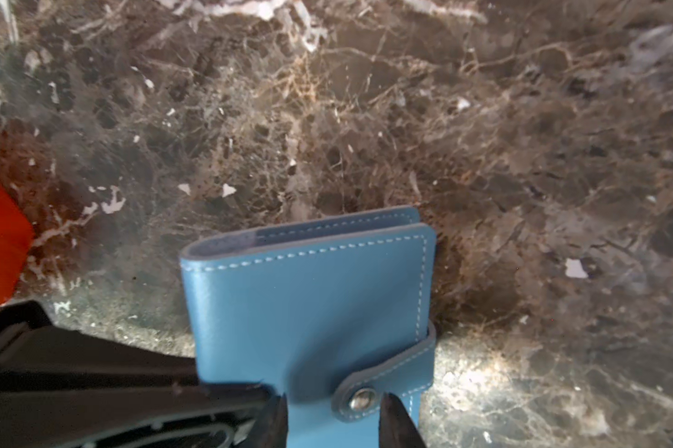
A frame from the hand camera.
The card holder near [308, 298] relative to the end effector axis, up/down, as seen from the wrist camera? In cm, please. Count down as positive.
-3.3

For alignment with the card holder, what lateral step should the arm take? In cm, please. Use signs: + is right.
-0.5

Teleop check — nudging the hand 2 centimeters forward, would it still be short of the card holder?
No.

